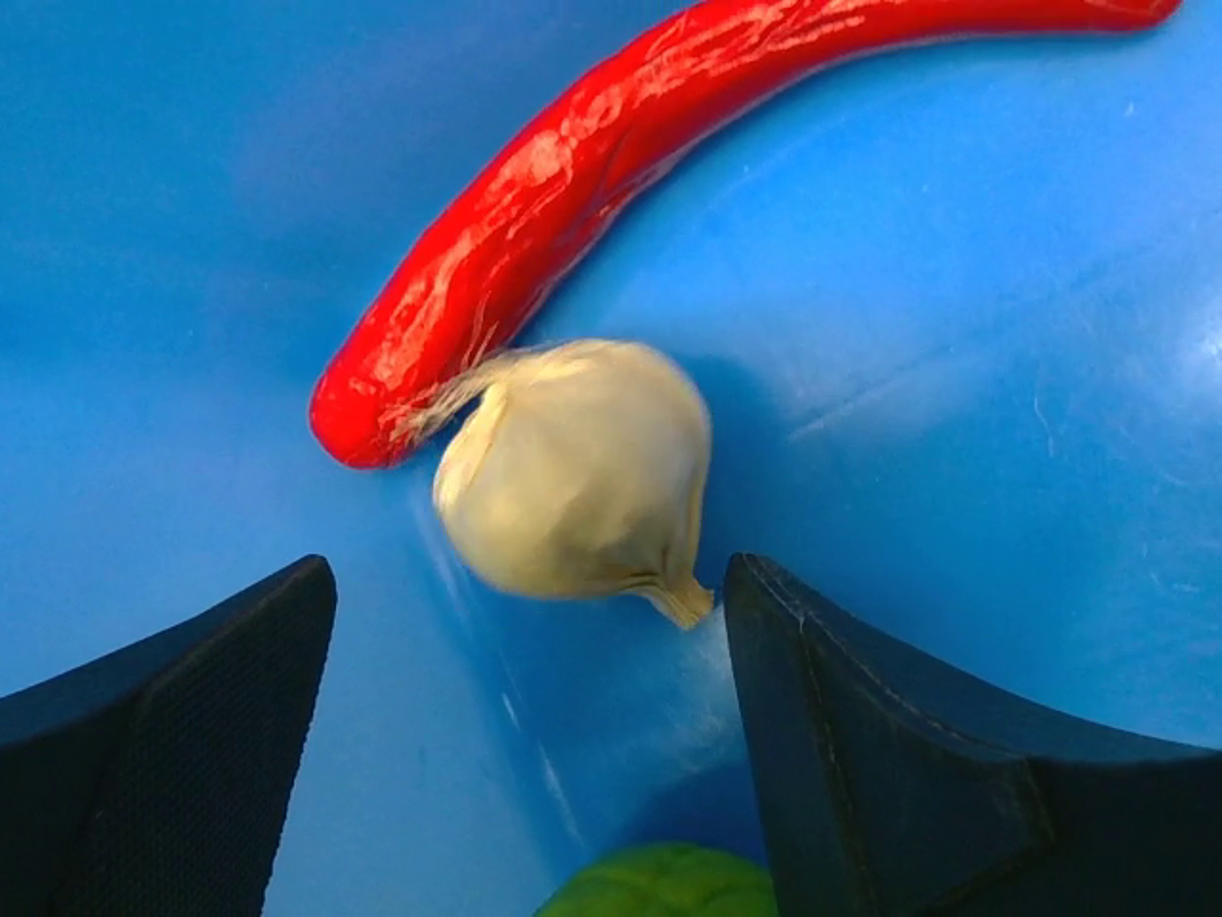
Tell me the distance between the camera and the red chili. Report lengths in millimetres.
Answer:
The camera sees the red chili at a depth of 130 mm.
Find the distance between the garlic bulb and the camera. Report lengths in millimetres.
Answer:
The camera is separated from the garlic bulb by 129 mm.
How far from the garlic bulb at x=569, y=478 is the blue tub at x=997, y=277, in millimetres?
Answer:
Measured point to point, the blue tub at x=997, y=277 and the garlic bulb at x=569, y=478 are 75 mm apart.
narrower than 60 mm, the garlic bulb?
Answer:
yes
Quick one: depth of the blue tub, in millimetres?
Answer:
The camera is separated from the blue tub by 130 mm.
